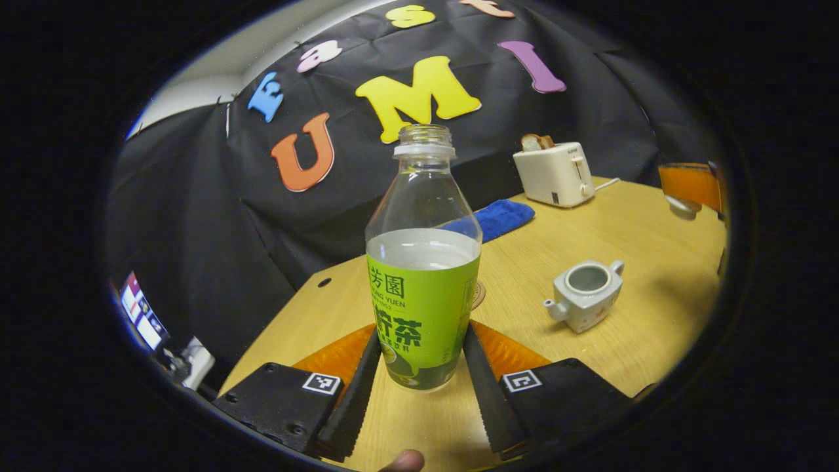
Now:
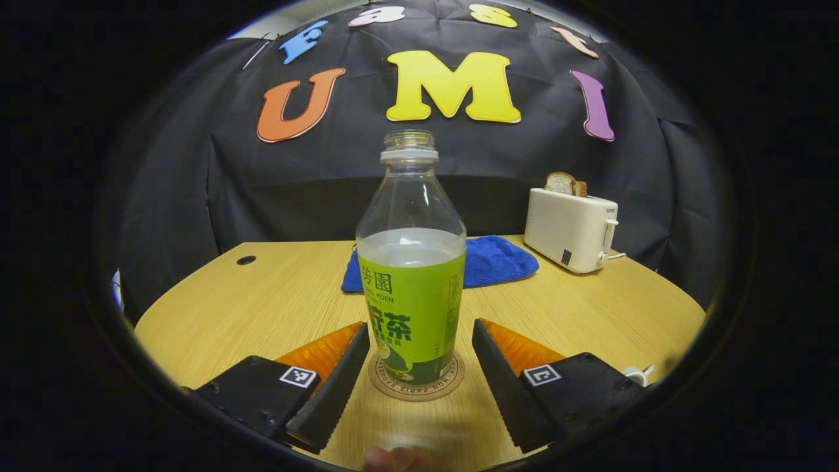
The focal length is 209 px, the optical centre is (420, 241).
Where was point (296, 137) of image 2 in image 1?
[322, 180]
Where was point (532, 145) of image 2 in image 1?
[500, 120]
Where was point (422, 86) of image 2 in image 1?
[395, 108]
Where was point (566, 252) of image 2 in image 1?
[553, 193]
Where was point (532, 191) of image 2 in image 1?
[514, 157]
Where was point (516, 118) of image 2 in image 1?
[477, 104]
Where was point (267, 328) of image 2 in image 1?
[366, 307]
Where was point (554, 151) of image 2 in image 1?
[519, 117]
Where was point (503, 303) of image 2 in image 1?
[513, 248]
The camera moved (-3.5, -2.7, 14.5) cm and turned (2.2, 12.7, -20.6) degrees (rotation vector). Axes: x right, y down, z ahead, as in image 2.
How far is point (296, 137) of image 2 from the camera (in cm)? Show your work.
Match in image 1: (322, 180)
Lens distortion: too large to triangulate
Estimated depth ≈ 43.1 cm
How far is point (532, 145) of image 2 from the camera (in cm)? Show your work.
Match in image 1: (500, 120)
Lens distortion: too large to triangulate
Estimated depth ≈ 42.6 cm
